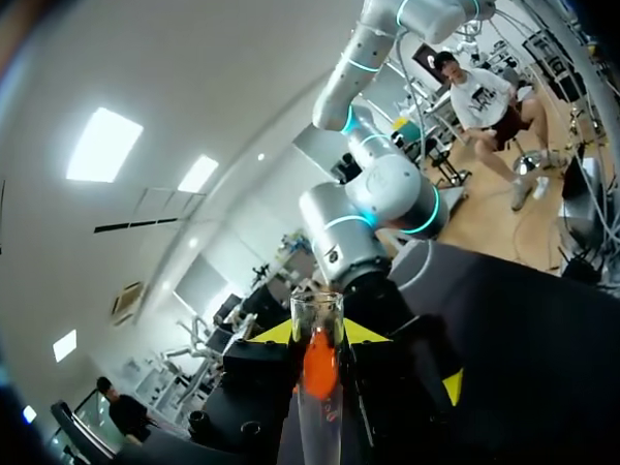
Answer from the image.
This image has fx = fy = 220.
Compute the depth of the spot at pixel <272, 110> in camera coordinates.
=> 3.19 meters
What is the depth value of the spot at pixel <256, 218>?
=> 5.07 meters
Calculate the distance from the spot at pixel <256, 218> to the spot at pixel <275, 234>.
=> 0.58 meters
Does the spot at pixel <169, 177> lie farther from the camera than the spot at pixel <441, 118>? Yes or no?
=> no
